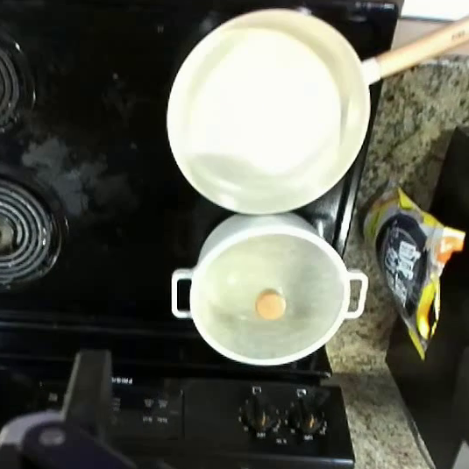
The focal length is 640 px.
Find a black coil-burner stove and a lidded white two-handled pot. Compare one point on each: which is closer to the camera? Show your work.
Black coil-burner stove: pixel (111, 262), depth ≈ 111.9 cm
Lidded white two-handled pot: pixel (238, 287), depth ≈ 101.6 cm
Depths: 101.6 < 111.9
Closer: lidded white two-handled pot
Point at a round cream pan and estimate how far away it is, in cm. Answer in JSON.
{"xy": [269, 113], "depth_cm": 97.0}
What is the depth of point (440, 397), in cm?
102.0
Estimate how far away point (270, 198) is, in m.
1.00
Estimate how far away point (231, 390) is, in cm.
106.7
